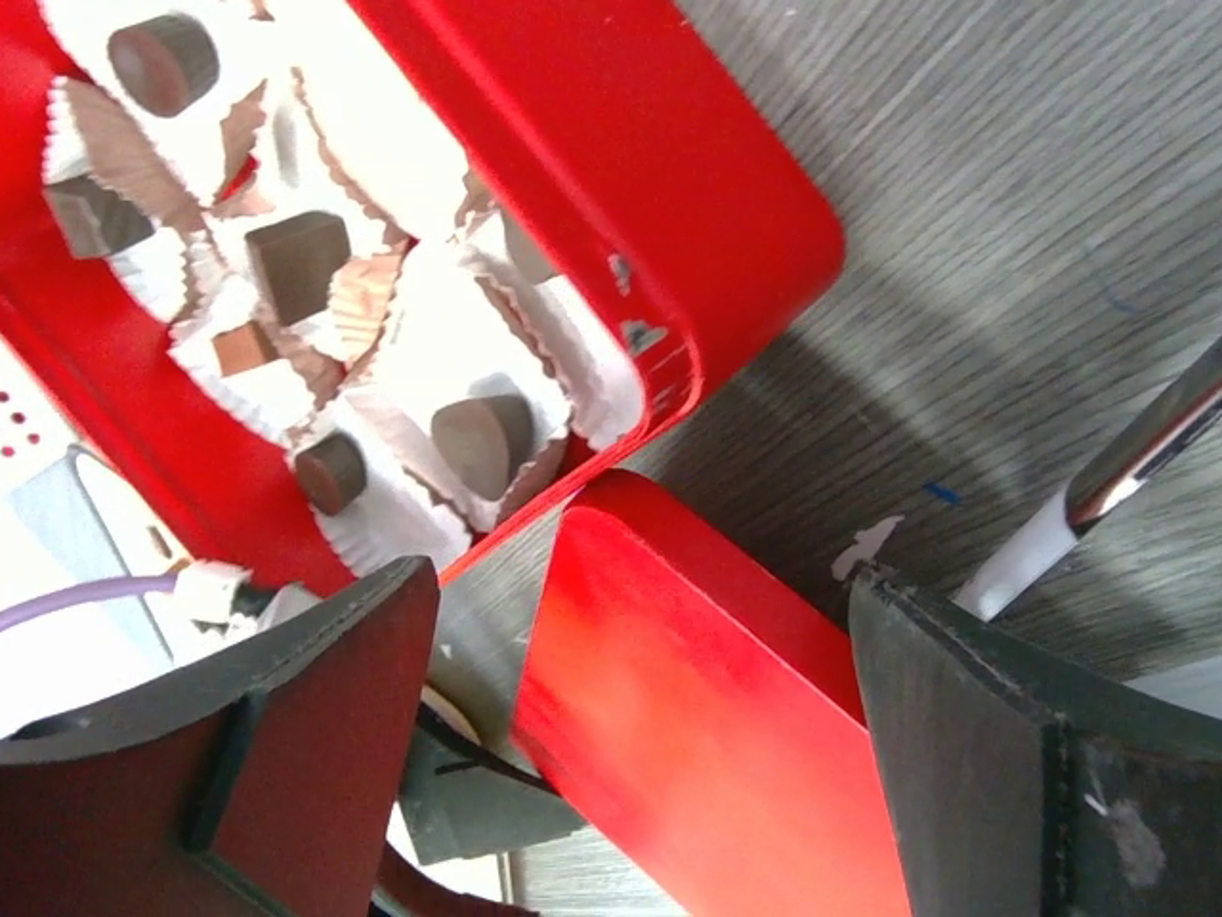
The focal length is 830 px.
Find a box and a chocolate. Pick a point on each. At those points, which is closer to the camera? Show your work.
Box: at (655, 172), depth ≈ 13.5 cm
Chocolate: at (296, 260), depth ≈ 23.7 cm
Compare the depths: 13.5 < 23.7
Answer: box
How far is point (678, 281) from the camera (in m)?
0.131
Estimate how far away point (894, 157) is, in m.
0.148
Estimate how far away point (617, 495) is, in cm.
17.9
